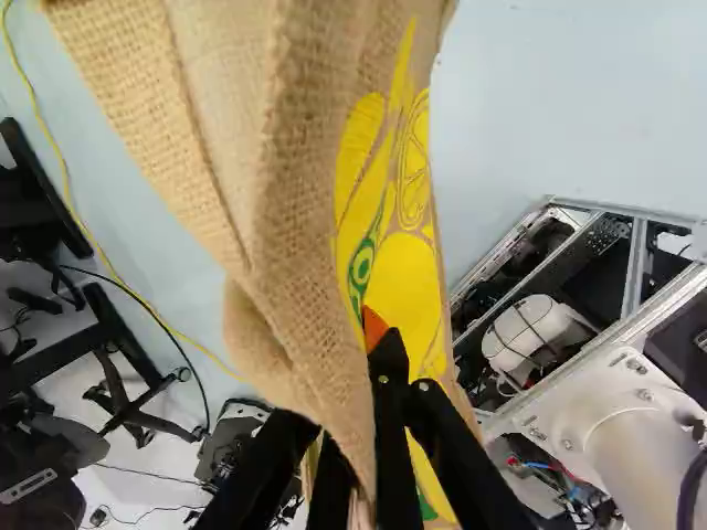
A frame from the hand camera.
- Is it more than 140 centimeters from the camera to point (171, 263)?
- No
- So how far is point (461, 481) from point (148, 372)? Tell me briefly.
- roughly 164 centimeters
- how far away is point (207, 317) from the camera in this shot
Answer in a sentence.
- It's roughly 112 centimeters from the lens.
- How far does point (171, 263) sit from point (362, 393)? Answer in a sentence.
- I get 122 centimeters.
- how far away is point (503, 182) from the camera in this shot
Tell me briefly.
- Somewhere near 78 centimeters.
